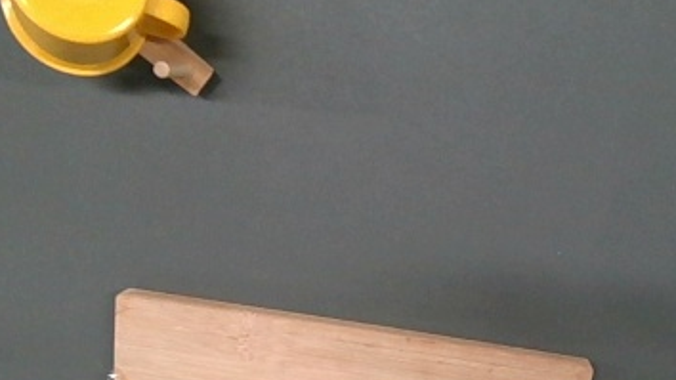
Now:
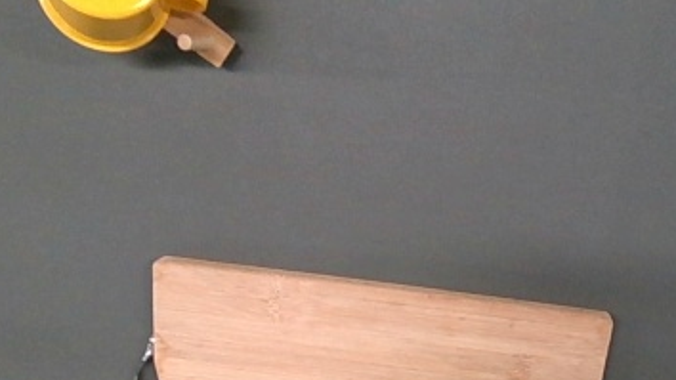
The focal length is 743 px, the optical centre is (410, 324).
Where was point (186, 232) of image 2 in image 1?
[153, 263]
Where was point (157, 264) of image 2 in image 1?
[121, 297]
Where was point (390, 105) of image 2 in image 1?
[372, 142]
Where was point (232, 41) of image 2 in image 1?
[210, 69]
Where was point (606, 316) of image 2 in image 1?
[586, 363]
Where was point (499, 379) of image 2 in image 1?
out of view
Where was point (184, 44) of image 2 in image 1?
[161, 72]
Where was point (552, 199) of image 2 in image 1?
[535, 243]
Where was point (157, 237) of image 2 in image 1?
[122, 266]
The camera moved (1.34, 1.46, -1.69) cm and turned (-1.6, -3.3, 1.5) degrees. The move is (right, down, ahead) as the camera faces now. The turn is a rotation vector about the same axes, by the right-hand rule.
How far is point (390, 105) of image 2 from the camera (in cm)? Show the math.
Match in image 1: (372, 142)
Lens distortion: small
Corrected for the turn = (372, 142) rotated by (1.6, 3.3, -1.5) degrees = (410, 121)
Parallax in x = 410 - 390 = 20 px
Pixels from centre = 410 - 410 = 0 px
Depth = (focal length * move right - pixels from centre * move ahead) / parallax = (743 * 1.34 - 0 * (-1.69)) / 20 = (995.62 - 0) / 20 = 995.62 / 20 = 49.8 cm
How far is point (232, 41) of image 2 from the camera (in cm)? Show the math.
Match in image 1: (210, 69)
Lens distortion: small
Corrected for the turn = (210, 69) rotated by (1.6, 3.3, -1.5) degrees = (247, 54)
Parallax in x = 247 - 232 = 15 px
Pixels from centre = 247 - 410 = -163 px
Depth = (focal length * move right - pixels from centre * move ahead) / parallax = (743 * 1.34 - (-163) * (-1.69)) / 15 = (995.62 - 275.47) / 15 = 720.15 / 15 = 48.0 cm
